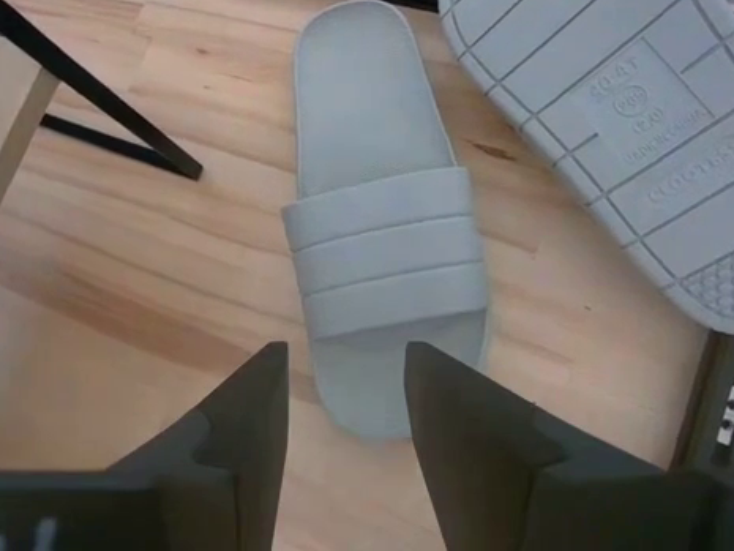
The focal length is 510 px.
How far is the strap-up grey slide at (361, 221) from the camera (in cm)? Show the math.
Physical size: about 9.3 cm
Opposite edges: (287, 236), (470, 200)
Size in pixels = sqrt((470 - 287)^2 + (236 - 200)^2) = 187 px
Distance = focal length * physical size / size in pixels = 510 * 9.3 / 187 = 25.4 cm
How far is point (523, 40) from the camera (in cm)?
25.3
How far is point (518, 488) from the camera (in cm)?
6.2
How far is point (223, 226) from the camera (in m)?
0.339
